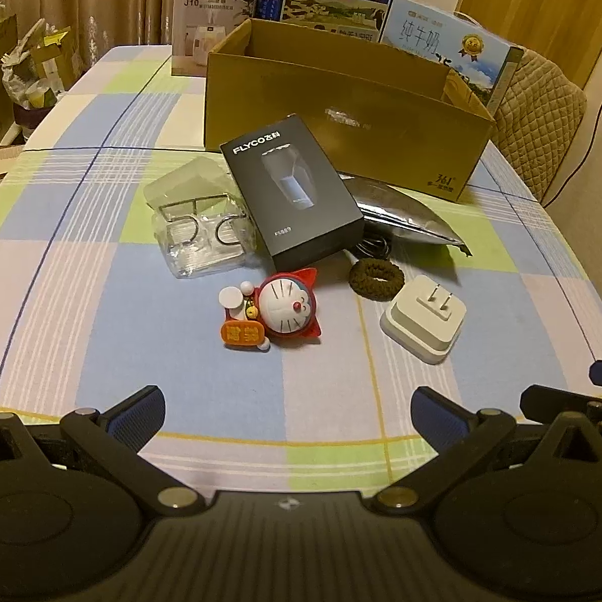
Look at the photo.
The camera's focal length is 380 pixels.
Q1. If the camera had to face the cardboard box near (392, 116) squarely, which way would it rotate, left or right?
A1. right

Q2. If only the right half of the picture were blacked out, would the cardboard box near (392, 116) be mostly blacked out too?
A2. yes

